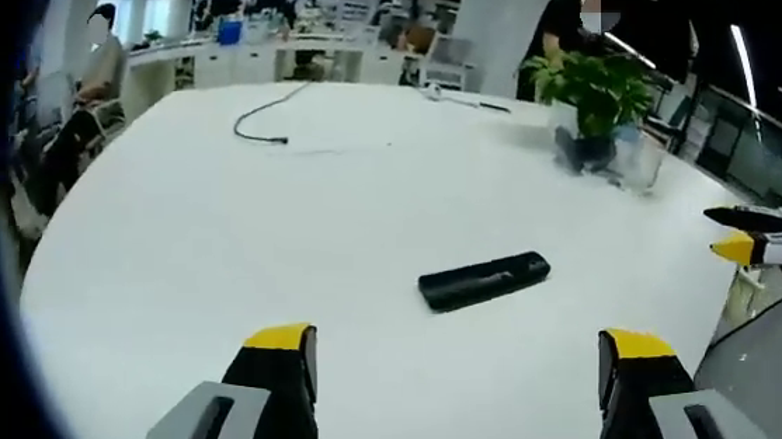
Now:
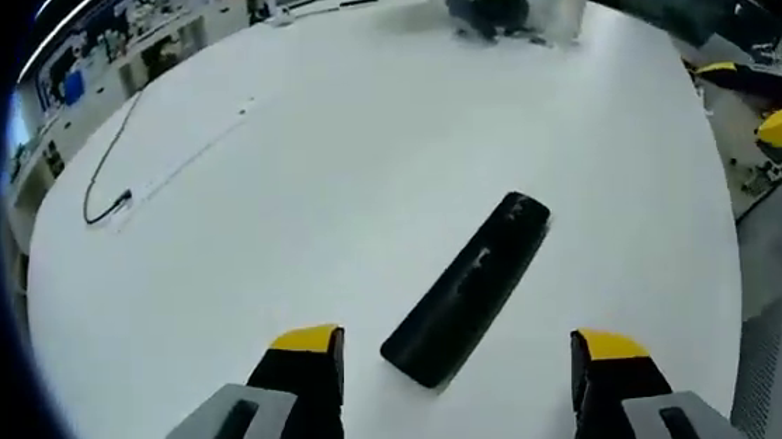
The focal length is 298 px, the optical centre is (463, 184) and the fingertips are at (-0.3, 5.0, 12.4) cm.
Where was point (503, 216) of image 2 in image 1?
[524, 261]
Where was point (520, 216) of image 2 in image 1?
[535, 267]
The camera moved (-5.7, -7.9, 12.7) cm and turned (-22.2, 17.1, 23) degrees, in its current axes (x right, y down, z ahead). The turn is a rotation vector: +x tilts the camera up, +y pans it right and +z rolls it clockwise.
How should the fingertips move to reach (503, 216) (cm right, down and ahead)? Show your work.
Match in image 1: (524, 261)
Lens distortion: small
With the camera's turn undone = (524, 261) rotated by (22.2, -17.1, -23) degrees = (437, 134)
Shift in y = 134 − 216 = -82 px
Pixels from centre = 134 − 184 = -50 px
Depth = (focal length × move down − pixels from centre × move ahead) ÷ shift = (298 × (-7.9) − (-50) × 12.7) ÷ (-82) = (-2354.2 − (-635)) ÷ (-82) = -1719.2 ÷ (-82) = 21.0 cm
Right of the camera = (x − centre x) × depth ÷ focal length = (503 − 463) × 21.0 ÷ 298 = 2.8 cm
Down from the camera = (y − centre y) × depth ÷ focal length = (216 − 184) × 21.0 ÷ 298 = 2.3 cm
Offset = (right, down, depth) − fingertips = (2.8, 2.3, 21.0) − (-0.3, 5.0, 12.4) = (3.1, -2.7, 8.6) cm
Would closing now pinch that exact spot? no
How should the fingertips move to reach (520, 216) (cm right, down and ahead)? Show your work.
Match in image 1: (535, 267)
Lens distortion: small
With the camera's turn undone = (535, 267) rotated by (22.2, -17.1, -23) degrees = (448, 135)
Shift in y = 135 − 216 = -81 px
Pixels from centre = 135 − 184 = -49 px
Depth = (focal length × move down − pixels from centre × move ahead) ÷ shift = (298 × (-7.9) − (-49) × 12.7) ÷ (-81) = (-2354.2 − (-622.3)) ÷ (-81) = -1731.9 ÷ (-81) = 21.4 cm
Right of the camera = (x − centre x) × depth ÷ focal length = (520 − 463) × 21.4 ÷ 298 = 4.1 cm
Down from the camera = (y − centre y) × depth ÷ focal length = (216 − 184) × 21.4 ÷ 298 = 2.3 cm
Offset = (right, down, depth) − fingertips = (4.1, 2.3, 21.4) − (-0.3, 5.0, 12.4) = (4.4, -2.7, 9.0) cm
Would closing now pinch that exact spot? no
